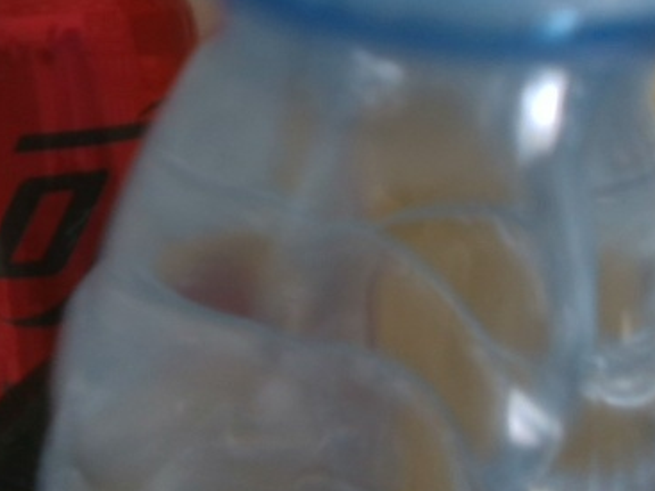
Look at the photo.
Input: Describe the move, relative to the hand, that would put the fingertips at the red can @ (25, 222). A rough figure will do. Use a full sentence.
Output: In the tool frame, the red can @ (25, 222) is offset from the fingertips by 0.06 m left, 0.01 m up and 0.06 m forward.
